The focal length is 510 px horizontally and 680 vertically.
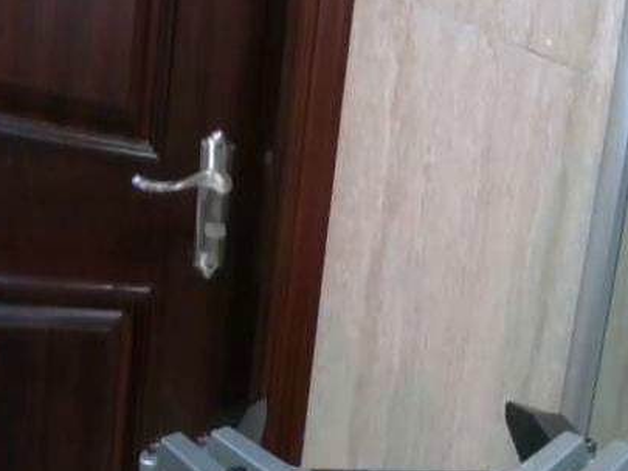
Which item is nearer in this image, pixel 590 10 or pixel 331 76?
pixel 331 76

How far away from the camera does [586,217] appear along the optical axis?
77.8 centimetres

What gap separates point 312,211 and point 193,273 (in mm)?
185

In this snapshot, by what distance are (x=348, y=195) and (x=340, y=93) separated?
0.097 meters

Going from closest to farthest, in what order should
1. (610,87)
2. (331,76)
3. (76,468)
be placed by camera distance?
(331,76) < (76,468) < (610,87)

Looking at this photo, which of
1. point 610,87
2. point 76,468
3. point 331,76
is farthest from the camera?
point 610,87

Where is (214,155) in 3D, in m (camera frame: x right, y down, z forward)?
(-0.125, -0.077, 0.666)

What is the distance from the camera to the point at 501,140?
0.703 m

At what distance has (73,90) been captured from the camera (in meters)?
0.614

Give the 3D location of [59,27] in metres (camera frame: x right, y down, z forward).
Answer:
(-0.284, -0.176, 0.600)

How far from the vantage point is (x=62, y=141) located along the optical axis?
2.023 ft

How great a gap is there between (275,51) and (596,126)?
516mm

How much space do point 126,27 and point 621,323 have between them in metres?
0.822

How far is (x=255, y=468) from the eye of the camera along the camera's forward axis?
5.59 inches

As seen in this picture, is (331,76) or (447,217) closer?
(331,76)

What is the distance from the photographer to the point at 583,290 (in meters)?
0.781

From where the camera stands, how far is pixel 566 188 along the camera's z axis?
2.476 ft

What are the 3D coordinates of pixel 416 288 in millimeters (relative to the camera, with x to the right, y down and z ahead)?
(143, 55, 681)

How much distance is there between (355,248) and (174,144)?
0.820 feet

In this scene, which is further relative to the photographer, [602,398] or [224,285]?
[602,398]

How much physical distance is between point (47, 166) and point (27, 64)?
87 mm

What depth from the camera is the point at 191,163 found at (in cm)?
66.6

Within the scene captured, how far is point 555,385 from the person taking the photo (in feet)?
2.589
